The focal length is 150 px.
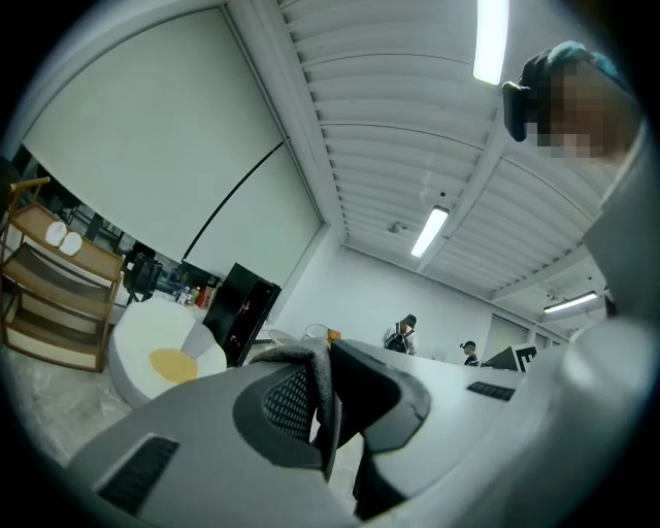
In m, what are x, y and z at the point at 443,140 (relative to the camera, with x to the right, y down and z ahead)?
(1.109, -1.200, 1.073)

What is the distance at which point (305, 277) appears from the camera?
2.918 m

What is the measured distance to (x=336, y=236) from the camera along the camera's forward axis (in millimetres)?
3526

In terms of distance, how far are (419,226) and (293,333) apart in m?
3.324

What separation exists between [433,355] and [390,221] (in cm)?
293.9

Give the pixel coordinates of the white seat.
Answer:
(155, 347)

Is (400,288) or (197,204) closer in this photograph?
(197,204)

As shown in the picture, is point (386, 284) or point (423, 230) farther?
point (386, 284)

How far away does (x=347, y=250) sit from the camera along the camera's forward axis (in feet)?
12.835

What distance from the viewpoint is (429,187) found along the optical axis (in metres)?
1.632

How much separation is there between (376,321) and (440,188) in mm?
2721

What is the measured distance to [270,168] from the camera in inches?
63.48

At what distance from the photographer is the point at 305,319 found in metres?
3.408

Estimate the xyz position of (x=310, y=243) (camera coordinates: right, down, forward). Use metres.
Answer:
(-0.367, -0.390, 2.991)

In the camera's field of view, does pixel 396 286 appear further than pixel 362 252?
No

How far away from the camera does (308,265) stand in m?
2.868

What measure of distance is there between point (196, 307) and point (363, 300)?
300.4cm

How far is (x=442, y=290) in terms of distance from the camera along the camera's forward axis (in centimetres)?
312.9
